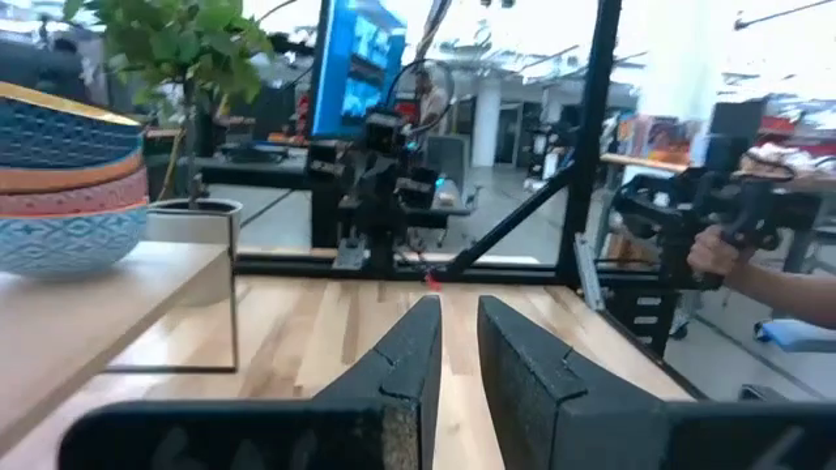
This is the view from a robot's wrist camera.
> Is the blue-white bowl at (56, 247) to the gripper's left or to its right?
left
> my fingertips and the orange patterned bowl at (21, 182), less than 75 cm apart?
yep
> How much more must the gripper move forward for its fingers to be level with the blue-white bowl at (56, 247)? No need to be exact.
17 cm
